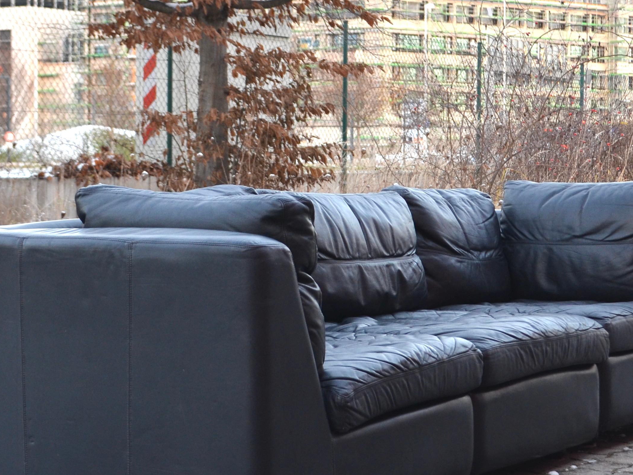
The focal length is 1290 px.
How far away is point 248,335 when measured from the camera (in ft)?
12.1

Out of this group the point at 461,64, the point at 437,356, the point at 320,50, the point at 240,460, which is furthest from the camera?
the point at 461,64

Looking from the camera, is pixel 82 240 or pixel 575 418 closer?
pixel 82 240

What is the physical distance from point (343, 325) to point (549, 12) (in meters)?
14.2

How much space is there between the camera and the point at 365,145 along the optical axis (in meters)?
12.6

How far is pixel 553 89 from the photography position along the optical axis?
12826mm

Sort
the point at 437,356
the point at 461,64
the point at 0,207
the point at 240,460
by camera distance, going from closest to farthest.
the point at 240,460, the point at 437,356, the point at 0,207, the point at 461,64

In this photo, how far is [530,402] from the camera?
16.0 ft

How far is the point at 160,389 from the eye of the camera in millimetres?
3820

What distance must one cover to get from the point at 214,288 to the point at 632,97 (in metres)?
11.2

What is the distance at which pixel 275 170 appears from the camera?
9.54 m

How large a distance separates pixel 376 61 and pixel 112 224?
13.8 metres

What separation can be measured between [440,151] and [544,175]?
1152 mm

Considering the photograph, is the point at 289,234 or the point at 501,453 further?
the point at 501,453

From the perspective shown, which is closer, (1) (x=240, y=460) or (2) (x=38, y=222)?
(1) (x=240, y=460)

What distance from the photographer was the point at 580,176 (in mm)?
11268

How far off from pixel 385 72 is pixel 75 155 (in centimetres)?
645

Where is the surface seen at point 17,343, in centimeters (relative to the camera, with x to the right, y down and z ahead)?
(-93, 33, 406)

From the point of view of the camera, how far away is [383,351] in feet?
14.2

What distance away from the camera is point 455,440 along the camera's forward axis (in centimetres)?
444

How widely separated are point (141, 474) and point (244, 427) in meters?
0.37

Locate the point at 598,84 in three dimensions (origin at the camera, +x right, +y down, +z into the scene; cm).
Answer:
(349, -189, 1586)

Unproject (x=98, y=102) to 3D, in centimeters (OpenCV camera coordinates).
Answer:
(-233, -144, 1386)
